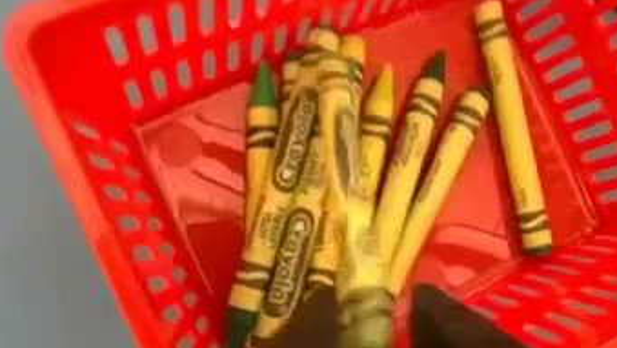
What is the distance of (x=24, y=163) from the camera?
0.535 feet

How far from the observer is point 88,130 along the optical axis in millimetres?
127

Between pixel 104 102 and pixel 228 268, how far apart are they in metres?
0.055

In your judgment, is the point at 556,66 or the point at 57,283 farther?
the point at 556,66

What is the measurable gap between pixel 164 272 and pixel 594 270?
11.6 cm

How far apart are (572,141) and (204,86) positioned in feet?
0.379

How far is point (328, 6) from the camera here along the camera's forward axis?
0.520 feet

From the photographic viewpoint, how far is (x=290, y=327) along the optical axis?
8.5 centimetres

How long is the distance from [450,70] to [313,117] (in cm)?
5.5

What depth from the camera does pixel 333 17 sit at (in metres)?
0.165

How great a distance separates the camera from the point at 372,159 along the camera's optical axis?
0.547 feet

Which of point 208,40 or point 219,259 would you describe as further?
point 219,259

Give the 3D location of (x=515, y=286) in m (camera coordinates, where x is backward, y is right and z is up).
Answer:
(-0.172, 0.061, -0.033)

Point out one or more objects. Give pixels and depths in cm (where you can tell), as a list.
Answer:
- red tray (101, 31): 12.2 cm
- yellow crayon (363, 290)

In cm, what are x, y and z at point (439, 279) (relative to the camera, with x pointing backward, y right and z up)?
(-17.9, 4.0, -3.2)

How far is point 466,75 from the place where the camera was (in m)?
0.190

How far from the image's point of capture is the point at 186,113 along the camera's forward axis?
169 millimetres

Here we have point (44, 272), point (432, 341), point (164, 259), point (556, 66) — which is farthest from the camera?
point (556, 66)
